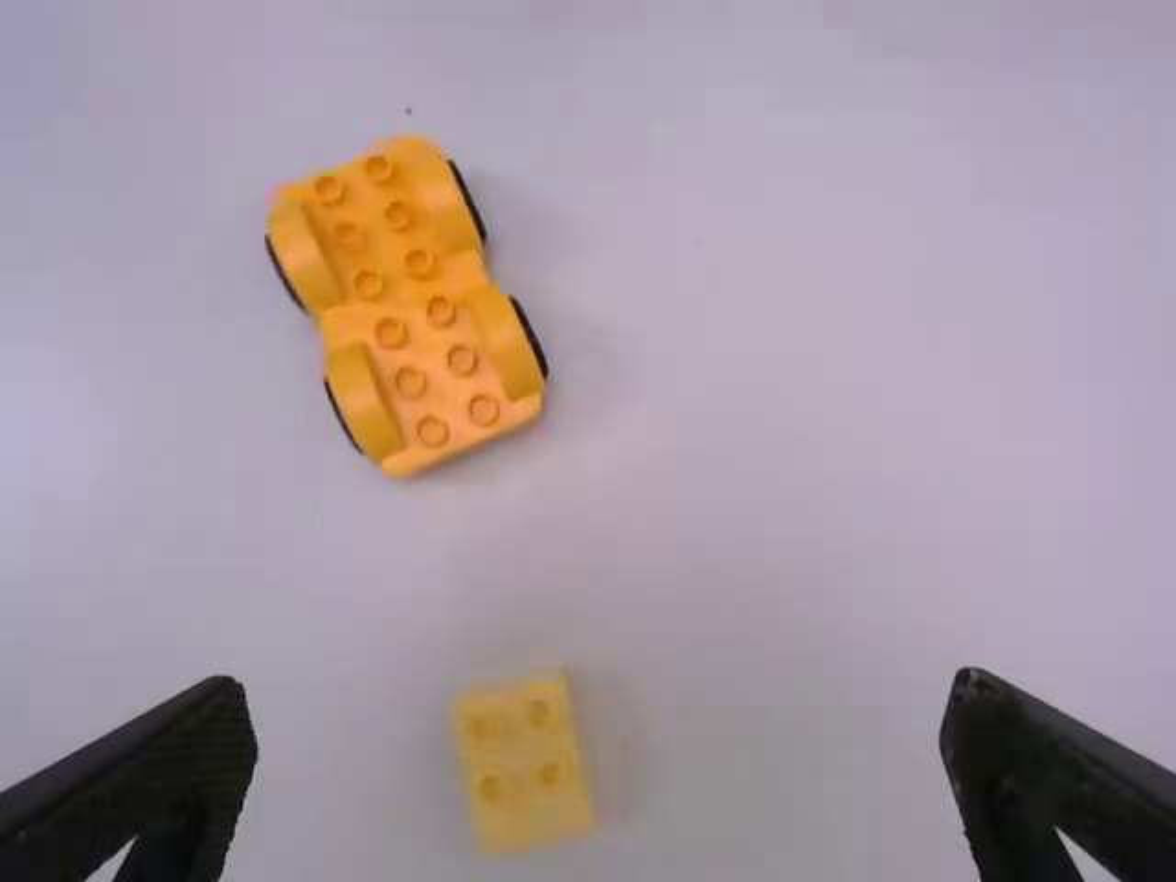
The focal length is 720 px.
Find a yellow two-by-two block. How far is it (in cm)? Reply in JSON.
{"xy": [524, 761], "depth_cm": 19.5}
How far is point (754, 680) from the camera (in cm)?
21.9
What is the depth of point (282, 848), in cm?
20.9
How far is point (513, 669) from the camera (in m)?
0.217
